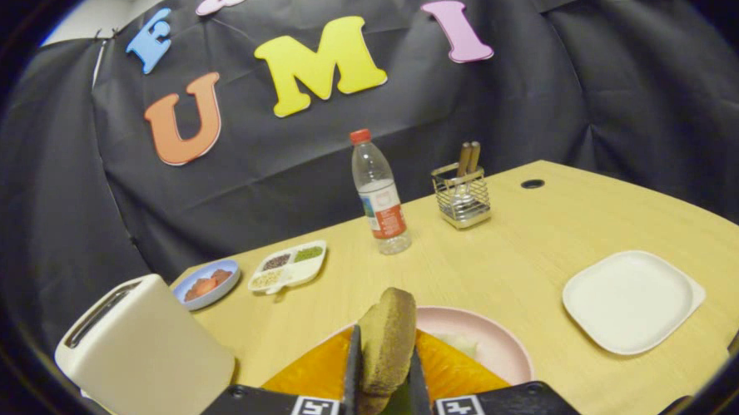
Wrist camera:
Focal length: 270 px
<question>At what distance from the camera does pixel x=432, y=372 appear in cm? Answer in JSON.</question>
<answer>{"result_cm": 8.6}</answer>
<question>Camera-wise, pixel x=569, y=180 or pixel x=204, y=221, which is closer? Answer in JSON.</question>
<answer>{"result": "pixel x=569, y=180"}</answer>
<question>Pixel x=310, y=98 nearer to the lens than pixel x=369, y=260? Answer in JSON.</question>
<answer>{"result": false}</answer>
